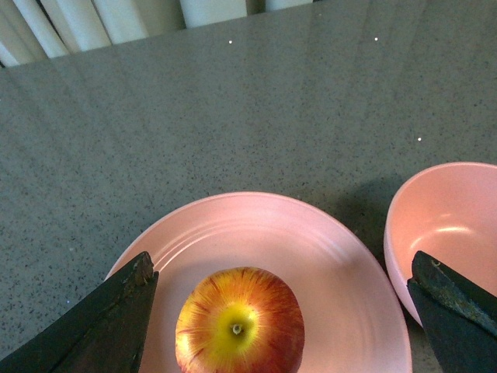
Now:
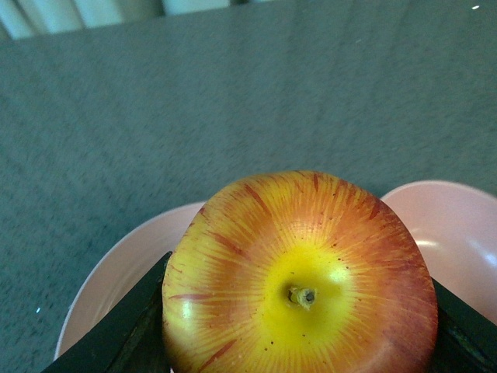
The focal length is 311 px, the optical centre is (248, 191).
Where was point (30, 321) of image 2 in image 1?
[61, 311]
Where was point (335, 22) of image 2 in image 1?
[351, 23]
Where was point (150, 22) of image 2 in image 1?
[172, 35]
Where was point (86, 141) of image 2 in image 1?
[113, 144]
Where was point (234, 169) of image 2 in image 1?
[255, 165]
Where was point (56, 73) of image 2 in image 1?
[86, 85]
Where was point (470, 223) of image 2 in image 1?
out of view
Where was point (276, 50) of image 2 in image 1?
[294, 53]
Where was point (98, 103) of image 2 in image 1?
[124, 110]
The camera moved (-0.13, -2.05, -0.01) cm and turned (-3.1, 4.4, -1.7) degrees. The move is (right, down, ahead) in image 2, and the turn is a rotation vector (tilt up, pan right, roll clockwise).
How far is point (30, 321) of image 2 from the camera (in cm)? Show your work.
Same point in image 1: (61, 311)
Lens distortion: small
Corrected for the turn = (61, 311) rotated by (3.1, -4.4, 1.7) degrees = (27, 292)
Parallax in y = 292 - 321 = -29 px
Pixels from centre = 292 - 191 = 101 px
Depth = (focal length × move down - pixels from centre × move ahead) / parallax = (311 × (-2.05) - 101 × (-0.01)) / (-29) = (-637.55 - (-1.01)) / (-29) = -636.54 / (-29) = 21.9 cm
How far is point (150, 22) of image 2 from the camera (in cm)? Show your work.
Same point in image 1: (172, 35)
Lens distortion: small
Corrected for the turn = (172, 35) rotated by (3.1, -4.4, 1.7) degrees = (149, 7)
Parallax in y = 7 - 22 = -15 px
Pixels from centre = 7 - 191 = -184 px
Depth = (focal length × move down - pixels from centre × move ahead) / parallax = (311 × (-2.05) - (-184) × (-0.01)) / (-15) = (-637.55 - 1.84) / (-15) = -639.39 / (-15) = 42.6 cm
